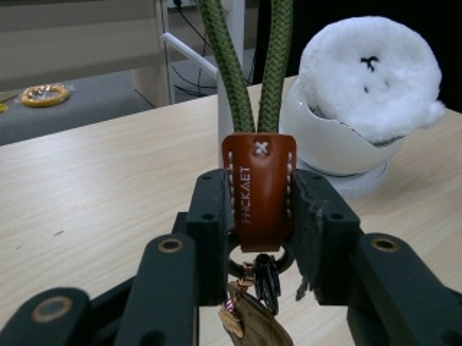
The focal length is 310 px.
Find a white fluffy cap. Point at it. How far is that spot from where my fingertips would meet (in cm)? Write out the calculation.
Where the fingertips would meet: pixel (262, 194), depth ≈ 11.4 cm
White fluffy cap: pixel (397, 107), depth ≈ 30.3 cm
Ahead = object depth − fingertip depth = 30.3 − 11.4 = 18.9 cm
Right of the fingertips ≈ 14.8 cm
Down from the fingertips ≈ -7.2 cm
Total distance = √(ahead² + right² + down²) = √(18.9² + 14.8² + (-7.2)²) = 25.1 cm
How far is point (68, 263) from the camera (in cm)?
25.8
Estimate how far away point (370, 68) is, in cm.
30.9
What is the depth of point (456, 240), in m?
0.305
